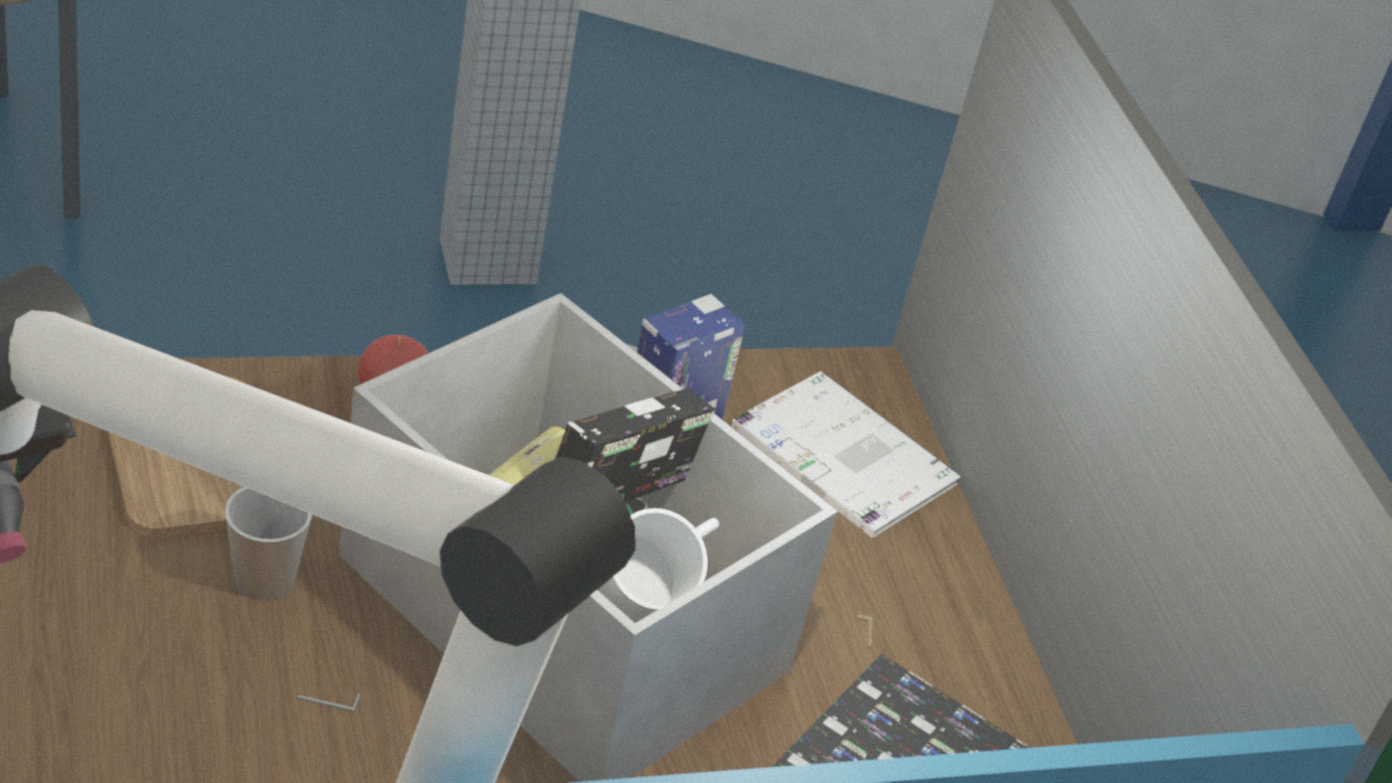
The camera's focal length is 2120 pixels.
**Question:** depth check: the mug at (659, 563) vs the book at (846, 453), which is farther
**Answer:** the book

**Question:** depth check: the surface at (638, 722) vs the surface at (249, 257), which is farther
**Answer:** the surface at (249, 257)

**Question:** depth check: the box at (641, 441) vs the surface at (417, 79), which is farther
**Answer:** the surface at (417, 79)

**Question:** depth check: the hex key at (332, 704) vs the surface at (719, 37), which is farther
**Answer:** the surface at (719, 37)

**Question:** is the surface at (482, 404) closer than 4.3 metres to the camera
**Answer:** yes

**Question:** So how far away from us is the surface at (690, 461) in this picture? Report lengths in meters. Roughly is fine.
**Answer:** 2.0 metres

